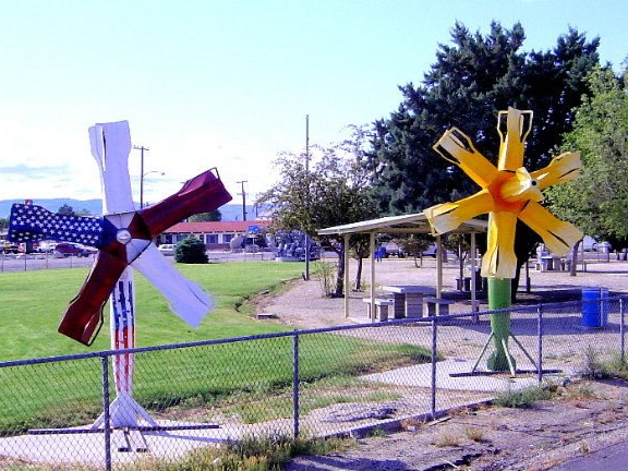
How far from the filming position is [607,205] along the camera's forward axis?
20822 millimetres

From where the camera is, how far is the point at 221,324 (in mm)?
19544

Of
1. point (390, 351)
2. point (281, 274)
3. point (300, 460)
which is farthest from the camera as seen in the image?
point (281, 274)

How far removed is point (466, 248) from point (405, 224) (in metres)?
12.3

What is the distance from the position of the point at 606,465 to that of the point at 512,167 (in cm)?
590

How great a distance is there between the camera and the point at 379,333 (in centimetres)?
1820

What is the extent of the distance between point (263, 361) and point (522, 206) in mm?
5236

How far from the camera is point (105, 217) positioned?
917 centimetres

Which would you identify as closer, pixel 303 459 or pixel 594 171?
pixel 303 459

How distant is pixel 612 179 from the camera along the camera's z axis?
67.7 feet

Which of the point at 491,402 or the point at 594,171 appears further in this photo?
the point at 594,171

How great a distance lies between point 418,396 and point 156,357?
4836 millimetres

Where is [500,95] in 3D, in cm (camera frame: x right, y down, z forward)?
(666, -499, 2698)

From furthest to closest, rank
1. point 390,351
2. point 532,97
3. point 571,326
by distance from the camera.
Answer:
point 532,97
point 571,326
point 390,351

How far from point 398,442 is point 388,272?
40277 millimetres

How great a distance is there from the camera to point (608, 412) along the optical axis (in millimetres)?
10117

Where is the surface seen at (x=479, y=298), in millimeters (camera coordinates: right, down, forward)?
(6165, 2339, 28272)

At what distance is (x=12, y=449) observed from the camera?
8.28 meters

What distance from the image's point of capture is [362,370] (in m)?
13.5

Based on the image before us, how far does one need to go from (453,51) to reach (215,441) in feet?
74.3

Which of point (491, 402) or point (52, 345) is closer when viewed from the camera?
point (491, 402)

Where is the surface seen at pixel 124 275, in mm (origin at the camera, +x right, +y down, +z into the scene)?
(-2260, 476, 9178)

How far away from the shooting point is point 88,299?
29.0 feet
